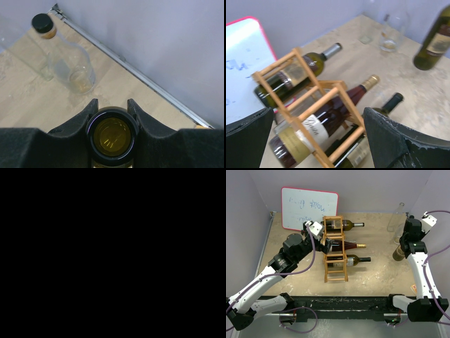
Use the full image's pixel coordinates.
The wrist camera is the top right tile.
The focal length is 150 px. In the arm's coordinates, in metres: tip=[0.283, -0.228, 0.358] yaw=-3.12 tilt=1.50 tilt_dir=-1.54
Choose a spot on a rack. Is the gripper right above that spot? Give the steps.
Rack: at (329, 96)
Where the gripper would land: (329, 156)
Gap right in the picture ≈ 0.005 m
Gap up in the picture ≈ 0.088 m
Picture right, in the arm's axes = (cos(yaw), sin(yaw)) = (cos(-3.12), sin(-3.12)) = (-1.000, -0.022)
Picture up, in the arm's axes = (-sin(yaw), cos(yaw)) = (0.022, -1.000)
Move = gap right × picture right + gap up × picture up = 0.005 × (-1.000, -0.022) + 0.088 × (0.022, -1.000) = (-0.003, -0.088) m
Target = tip + move = (0.283, -0.228) + (-0.003, -0.088) = (0.280, -0.316) m
Length of the move = √((-0.003)² + (-0.088)²) = 0.088 m
Lined up (within 0.02 m)? 0.088 ≥ 0.02, so no
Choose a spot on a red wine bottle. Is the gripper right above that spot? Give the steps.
Red wine bottle: at (315, 129)
Where the gripper would land: (329, 156)
Gap right in the picture ≈ -0.027 m
Gap up in the picture ≈ 0.045 m
Picture right, in the arm's axes = (cos(yaw), sin(yaw)) = (cos(-3.12), sin(-3.12)) = (-1.000, -0.022)
Picture up, in the arm's axes = (-sin(yaw), cos(yaw)) = (0.022, -1.000)
Move = gap right × picture right + gap up × picture up = -0.027 × (-1.000, -0.022) + 0.045 × (0.022, -1.000) = (0.028, -0.044) m
Target = tip + move = (0.283, -0.228) + (0.028, -0.044) = (0.311, -0.272) m
Length of the move = √(0.028² + (-0.044)²) = 0.052 m
Lined up (within 0.02 m)? 0.052 ≥ 0.02, so no
